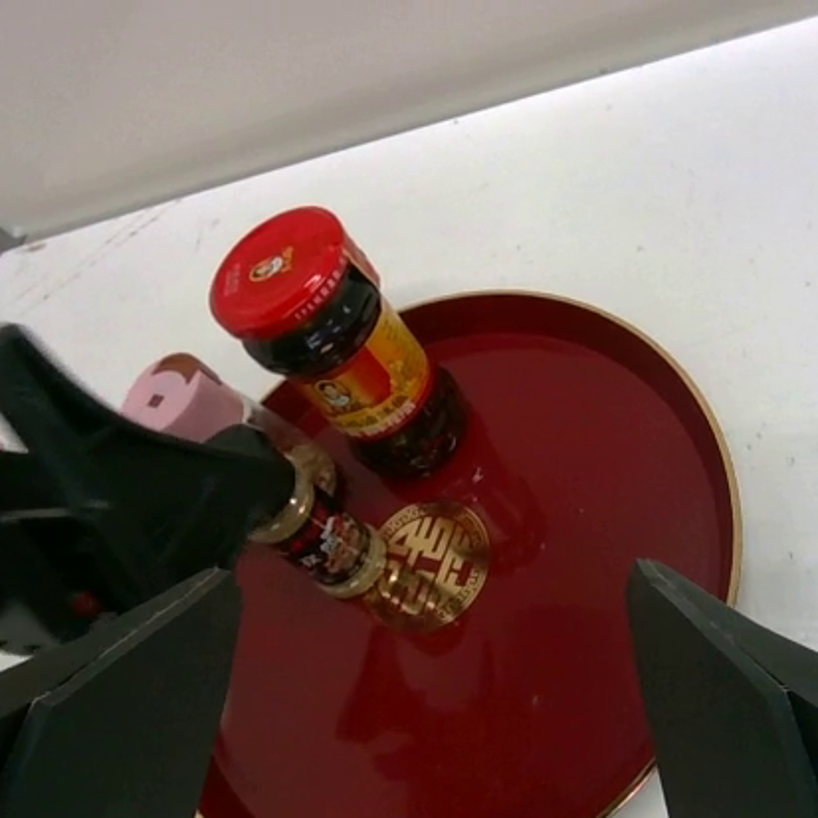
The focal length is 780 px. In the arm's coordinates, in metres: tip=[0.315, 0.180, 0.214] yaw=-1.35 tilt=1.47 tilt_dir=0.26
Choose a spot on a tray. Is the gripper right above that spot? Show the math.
Tray: pixel (399, 767)
Spot straight below the gripper: (659, 788)
Gap right in the picture ≈ -0.111 m
Gap up in the picture ≈ 0.020 m
Picture right, in the arm's axes = (cos(yaw), sin(yaw)) = (cos(-1.35), sin(-1.35)) = (0.219, -0.976)
Picture up, in the arm's axes = (-sin(yaw), cos(yaw)) = (0.976, 0.219)
Move = gap right × picture right + gap up × picture up = -0.111 × (0.219, -0.976) + 0.020 × (0.976, 0.219) = (-0.005, 0.113) m
Goal = tip + move = (0.315, 0.180) + (-0.005, 0.113) = (0.310, 0.293) m
Length of the move = √((-0.005)² + 0.113²) = 0.113 m
Lined up (within 0.02 m)? 0.113 ≥ 0.02, so no
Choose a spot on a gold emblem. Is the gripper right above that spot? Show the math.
Gold emblem: pixel (438, 539)
Spot straight below the gripper: (659, 788)
Gap right in the picture ≈ -0.089 m
Gap up in the picture ≈ 0.125 m
Picture right, in the arm's axes = (cos(yaw), sin(yaw)) = (cos(-1.35), sin(-1.35)) = (0.219, -0.976)
Picture up, in the arm's axes = (-sin(yaw), cos(yaw)) = (0.976, 0.219)
Move = gap right × picture right + gap up × picture up = -0.089 × (0.219, -0.976) + 0.125 × (0.976, 0.219) = (0.103, 0.114) m
Goal = tip + move = (0.315, 0.180) + (0.103, 0.114) = (0.418, 0.294) m
Length of the move = √(0.103² + 0.114²) = 0.154 m
Lined up (within 0.02 m)? 0.154 ≥ 0.02, so no
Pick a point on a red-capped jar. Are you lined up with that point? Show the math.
Red-capped jar: pixel (298, 296)
Spot straight below the gripper: (659, 788)
Gap right in the picture ≈ -0.082 m
Gap up in the picture ≈ 0.163 m
Picture right, in the arm's axes = (cos(yaw), sin(yaw)) = (cos(-1.35), sin(-1.35)) = (0.219, -0.976)
Picture up, in the arm's axes = (-sin(yaw), cos(yaw)) = (0.976, 0.219)
Move = gap right × picture right + gap up × picture up = -0.082 × (0.219, -0.976) + 0.163 × (0.976, 0.219) = (0.141, 0.116) m
Goal = tip + move = (0.315, 0.180) + (0.141, 0.116) = (0.456, 0.296) m
Length of the move = √(0.141² + 0.116²) = 0.183 m
Lined up (within 0.02 m)? 0.183 ≥ 0.02, so no
